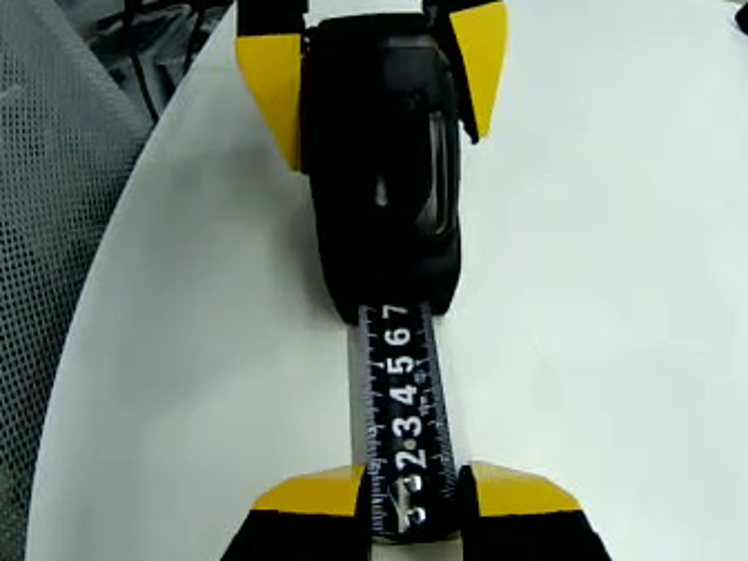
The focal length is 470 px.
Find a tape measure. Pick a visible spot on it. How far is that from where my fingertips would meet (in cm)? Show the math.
Where the fingertips would meet: at (415, 463), depth ≈ 12.5 cm
Tape measure: at (408, 424), depth ≈ 12.4 cm
Forward = object depth − fingertip depth = 12.4 − 12.5 = -0.1 cm
Right of the fingertips ≈ -0.2 cm
Down from the fingertips ≈ -1.3 cm
Distance = √(forward² + right² + down²) = √((-0.1)² + (-0.2)² + (-1.3)²) = 1.3 cm
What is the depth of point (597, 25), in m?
0.347
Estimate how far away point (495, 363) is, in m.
0.148
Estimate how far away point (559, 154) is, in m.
0.222
